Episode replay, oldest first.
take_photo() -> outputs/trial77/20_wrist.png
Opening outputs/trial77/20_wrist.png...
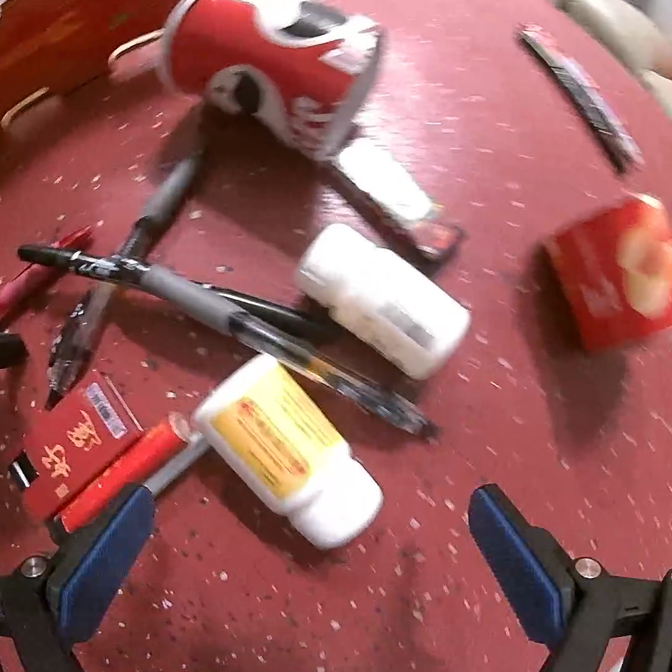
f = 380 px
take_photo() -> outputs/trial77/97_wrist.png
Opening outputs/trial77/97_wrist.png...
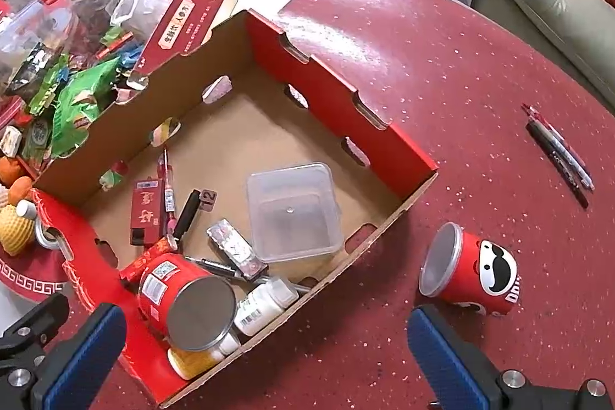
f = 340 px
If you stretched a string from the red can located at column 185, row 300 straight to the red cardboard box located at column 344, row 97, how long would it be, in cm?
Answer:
Somewhere around 20.8 centimetres.
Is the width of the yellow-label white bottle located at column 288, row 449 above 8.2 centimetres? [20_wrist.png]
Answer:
No.
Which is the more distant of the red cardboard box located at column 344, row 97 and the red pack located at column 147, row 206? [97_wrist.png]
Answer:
The red pack is the more distant one.
